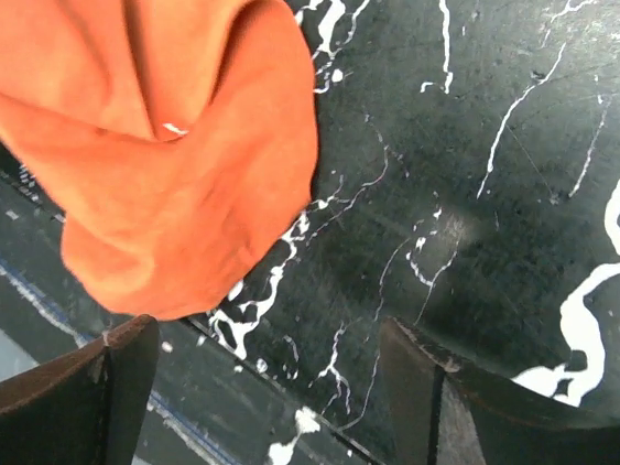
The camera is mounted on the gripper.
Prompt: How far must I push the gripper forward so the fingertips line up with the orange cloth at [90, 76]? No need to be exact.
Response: 10 cm

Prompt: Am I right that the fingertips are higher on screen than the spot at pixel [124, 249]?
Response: no

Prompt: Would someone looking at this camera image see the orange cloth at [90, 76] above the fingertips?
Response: yes

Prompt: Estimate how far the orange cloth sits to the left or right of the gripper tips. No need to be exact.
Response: 7 cm to the left

